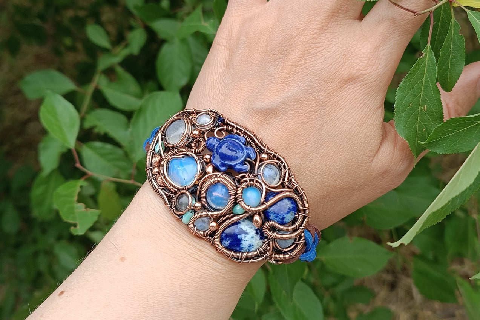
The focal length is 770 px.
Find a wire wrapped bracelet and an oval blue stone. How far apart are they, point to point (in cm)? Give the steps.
Wire wrapped bracelet: at (229, 188), depth ≈ 26.1 cm
Oval blue stone: at (242, 236), depth ≈ 26.4 cm
Offset across the image ≈ 1.7 cm
Depth offset = 26.4 - 26.1 = 0.3 cm
Distance = √(offset across the image² + depth offset²) = √(1.7² + 0.3²) = 1.7 cm
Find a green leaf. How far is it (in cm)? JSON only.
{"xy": [463, 178], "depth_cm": 22.1}
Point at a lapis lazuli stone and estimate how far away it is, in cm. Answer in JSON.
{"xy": [230, 153], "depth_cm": 26.2}
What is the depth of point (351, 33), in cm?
27.7
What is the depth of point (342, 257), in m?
0.354
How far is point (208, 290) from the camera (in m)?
0.268
